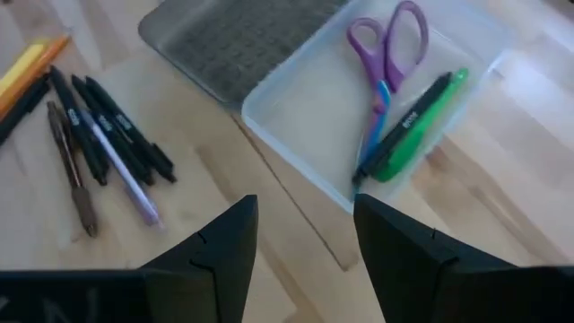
(1) Listing the pale lilac pen @ x=146, y=206 and the yellow marker @ x=37, y=48 by position from left to right, someone accidentally reversed the order. Which ended up first, the pale lilac pen @ x=146, y=206 or the yellow marker @ x=37, y=48? Format: JSON
Solution: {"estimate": "the pale lilac pen"}
(2) Counting pixel columns from the left edge, does the pale lilac pen @ x=146, y=206 come before the middle column? Format: JSON
Solution: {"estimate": "yes"}
(3) In the camera's image, would moving the purple-handled scissors straight to the left head it toward the yellow marker @ x=37, y=48? Format: JSON
Solution: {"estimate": "yes"}
(4) After turning this image 90 degrees to the right, is the purple-handled scissors in the bottom or top half? Format: JSON
Solution: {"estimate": "bottom"}
(5) Pushing it toward the image centre, which direction does the green marker @ x=404, y=152 go: right or left? Format: JSON
Solution: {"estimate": "left"}
(6) Would a line sliding down from the top of the photo reach the purple-handled scissors before the black pen @ x=148, y=149? Format: JSON
Solution: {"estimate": "yes"}
